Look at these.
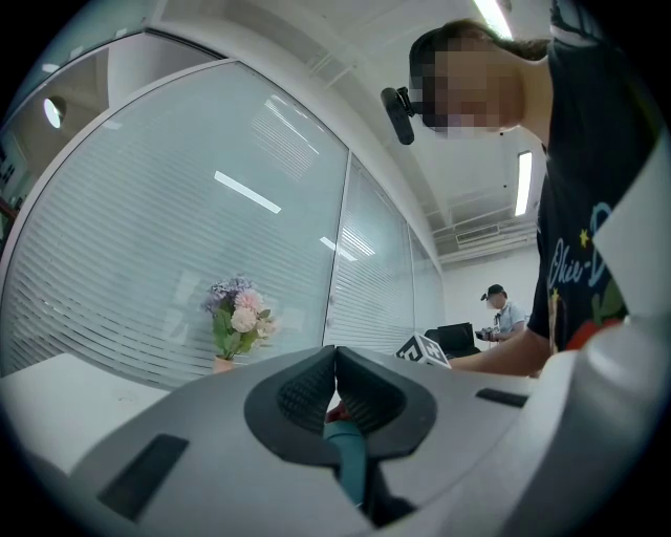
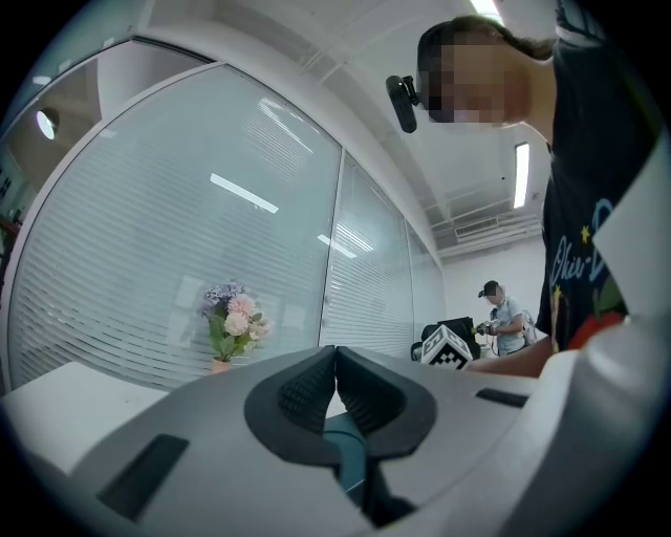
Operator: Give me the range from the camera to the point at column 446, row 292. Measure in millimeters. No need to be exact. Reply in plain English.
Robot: The point at column 446, row 292 is at a depth of 2845 millimeters.
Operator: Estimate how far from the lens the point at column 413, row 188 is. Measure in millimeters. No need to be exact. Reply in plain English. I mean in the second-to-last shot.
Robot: Measured from the camera, the point at column 413, row 188 is 2458 millimeters away.
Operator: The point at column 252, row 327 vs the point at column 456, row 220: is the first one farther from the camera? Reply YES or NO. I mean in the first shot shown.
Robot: NO
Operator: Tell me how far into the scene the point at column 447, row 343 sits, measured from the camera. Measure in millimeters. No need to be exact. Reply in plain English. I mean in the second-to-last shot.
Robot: The range from the camera to the point at column 447, row 343 is 1085 millimeters.
